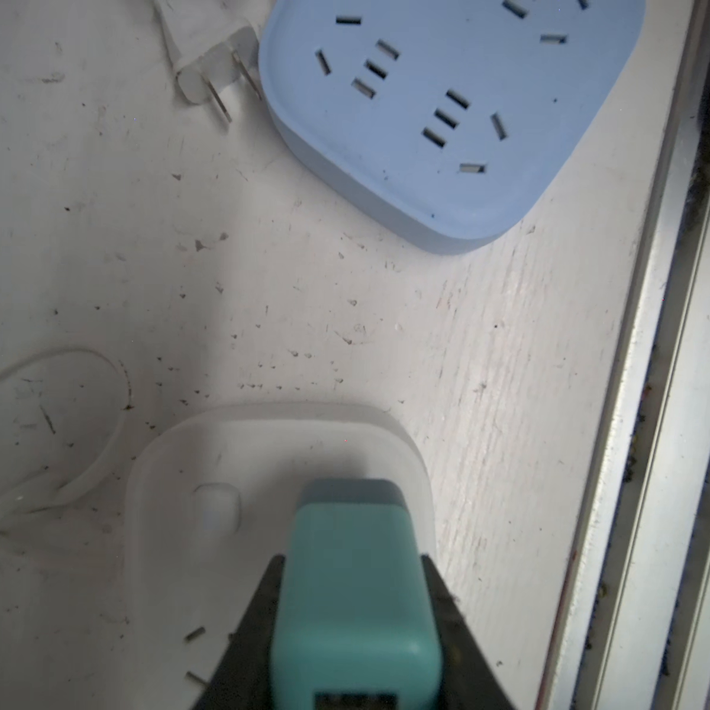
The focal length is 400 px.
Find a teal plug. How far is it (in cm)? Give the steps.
Pixel: (355, 577)
Endpoints: (278, 594), (430, 594)
Apparent span = 430 - 278 = 152 px
True span ≈ 2.6 cm
Distance = focal length · true span / apparent span = 400 · 2.6 / 152 = 6.8 cm
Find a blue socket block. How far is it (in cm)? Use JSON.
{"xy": [448, 111], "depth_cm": 11.8}
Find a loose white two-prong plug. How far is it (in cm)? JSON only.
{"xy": [207, 67], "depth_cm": 13.8}
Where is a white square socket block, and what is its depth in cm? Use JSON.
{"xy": [202, 468], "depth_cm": 12.2}
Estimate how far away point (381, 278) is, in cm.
15.0
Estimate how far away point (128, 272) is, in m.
0.152
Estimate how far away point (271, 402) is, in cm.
15.3
